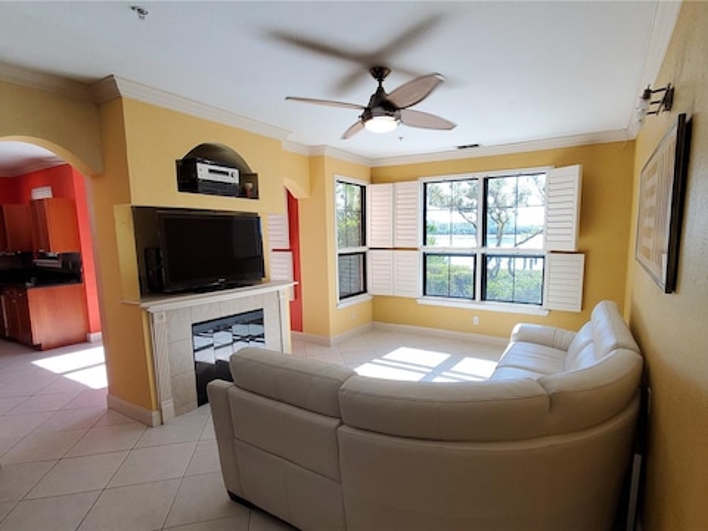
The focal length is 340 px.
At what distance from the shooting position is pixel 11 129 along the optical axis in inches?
94.6

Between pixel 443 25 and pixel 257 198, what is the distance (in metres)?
2.32

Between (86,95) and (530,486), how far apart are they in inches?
138

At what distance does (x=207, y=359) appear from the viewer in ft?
10.1

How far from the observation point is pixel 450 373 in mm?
3385

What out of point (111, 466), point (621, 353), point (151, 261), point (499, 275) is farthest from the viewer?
point (499, 275)

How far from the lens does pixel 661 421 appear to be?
1222 mm

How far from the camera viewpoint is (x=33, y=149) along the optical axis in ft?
14.7

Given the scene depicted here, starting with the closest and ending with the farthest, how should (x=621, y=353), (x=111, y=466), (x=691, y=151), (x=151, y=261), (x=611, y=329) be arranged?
1. (x=691, y=151)
2. (x=621, y=353)
3. (x=611, y=329)
4. (x=111, y=466)
5. (x=151, y=261)

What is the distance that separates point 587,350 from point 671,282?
0.95 m

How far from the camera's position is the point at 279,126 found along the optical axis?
3.39 m

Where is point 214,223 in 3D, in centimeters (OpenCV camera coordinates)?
(-118, -37, 315)

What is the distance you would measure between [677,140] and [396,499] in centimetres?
166

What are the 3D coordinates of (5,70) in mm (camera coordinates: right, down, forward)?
(-2055, -1174, 2326)

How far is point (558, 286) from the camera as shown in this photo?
3597 millimetres

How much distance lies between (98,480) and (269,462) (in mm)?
1315

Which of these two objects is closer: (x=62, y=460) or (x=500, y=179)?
(x=62, y=460)

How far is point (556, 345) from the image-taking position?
8.81 ft

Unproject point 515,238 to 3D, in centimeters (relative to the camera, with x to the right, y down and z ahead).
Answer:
(203, -34, 397)

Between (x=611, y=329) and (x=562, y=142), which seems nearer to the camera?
(x=611, y=329)

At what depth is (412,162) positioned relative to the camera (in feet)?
14.9

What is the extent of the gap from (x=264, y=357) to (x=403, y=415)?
78 centimetres

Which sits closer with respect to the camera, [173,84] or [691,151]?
[691,151]
